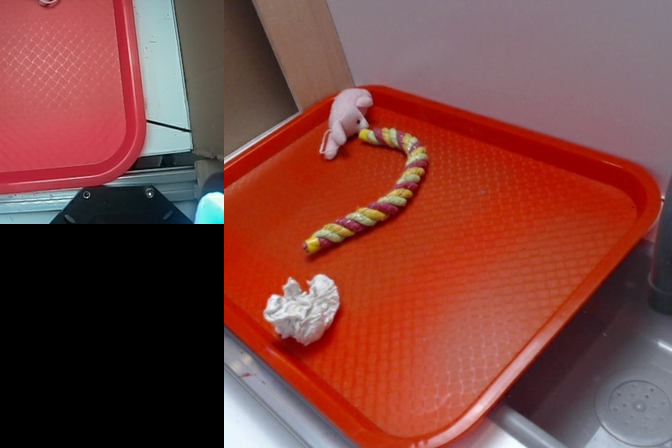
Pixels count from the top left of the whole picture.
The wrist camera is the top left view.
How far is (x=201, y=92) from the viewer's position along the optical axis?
273 millimetres

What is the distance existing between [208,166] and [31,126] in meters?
0.177

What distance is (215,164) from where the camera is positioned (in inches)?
10.26

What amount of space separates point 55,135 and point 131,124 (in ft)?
0.258

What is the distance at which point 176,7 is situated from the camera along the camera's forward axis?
0.303 m

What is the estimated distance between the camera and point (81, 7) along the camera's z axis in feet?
0.980

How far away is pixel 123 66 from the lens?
296 mm

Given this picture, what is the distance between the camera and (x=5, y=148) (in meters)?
0.286

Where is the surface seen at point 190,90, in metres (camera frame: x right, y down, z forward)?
(0.080, -0.021, 0.298)

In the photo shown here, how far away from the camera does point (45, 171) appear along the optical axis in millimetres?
288

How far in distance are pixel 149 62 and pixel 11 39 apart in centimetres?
15.0

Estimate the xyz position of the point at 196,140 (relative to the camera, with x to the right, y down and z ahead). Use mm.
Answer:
(85, 29, 295)

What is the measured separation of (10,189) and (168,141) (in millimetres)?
169

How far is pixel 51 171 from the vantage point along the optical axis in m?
0.288

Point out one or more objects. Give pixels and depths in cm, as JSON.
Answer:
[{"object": "tray", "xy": [78, 121], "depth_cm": 29.4}]
